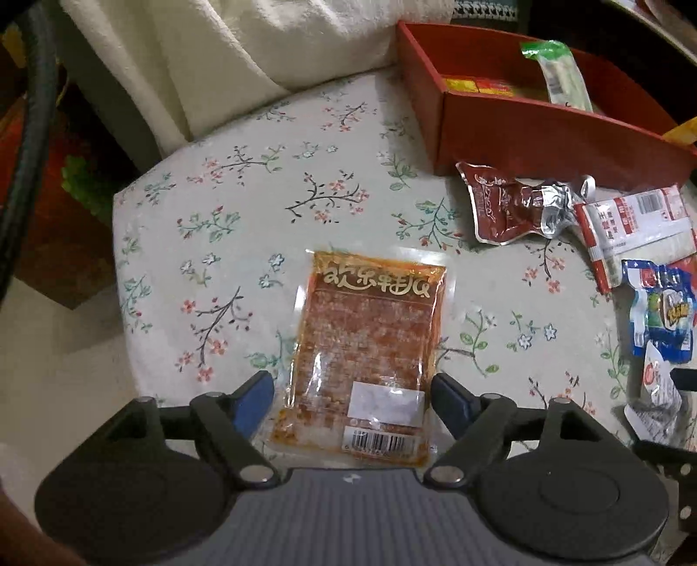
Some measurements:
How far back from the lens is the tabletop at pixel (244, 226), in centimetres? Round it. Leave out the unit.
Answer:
21
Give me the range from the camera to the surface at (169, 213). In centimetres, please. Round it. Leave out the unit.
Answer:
22
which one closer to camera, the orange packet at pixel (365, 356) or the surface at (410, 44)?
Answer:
orange packet at pixel (365, 356)
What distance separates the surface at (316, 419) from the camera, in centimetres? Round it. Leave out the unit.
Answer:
14
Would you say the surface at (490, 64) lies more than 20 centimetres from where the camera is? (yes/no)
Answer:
yes
